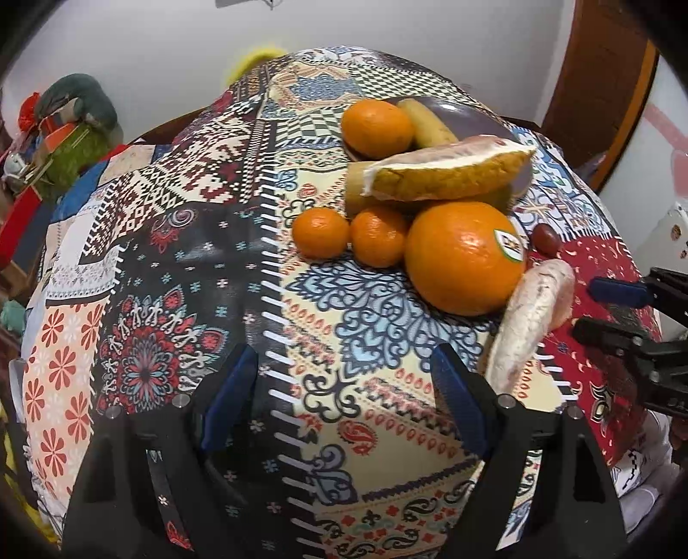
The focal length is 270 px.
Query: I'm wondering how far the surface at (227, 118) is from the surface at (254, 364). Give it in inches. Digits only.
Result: 12
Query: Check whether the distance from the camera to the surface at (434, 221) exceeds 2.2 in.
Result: yes
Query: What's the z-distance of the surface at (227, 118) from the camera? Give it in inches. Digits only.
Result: 11
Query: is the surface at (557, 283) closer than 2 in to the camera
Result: no
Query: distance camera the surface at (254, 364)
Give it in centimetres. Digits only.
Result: 10
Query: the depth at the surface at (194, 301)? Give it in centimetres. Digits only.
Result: 13
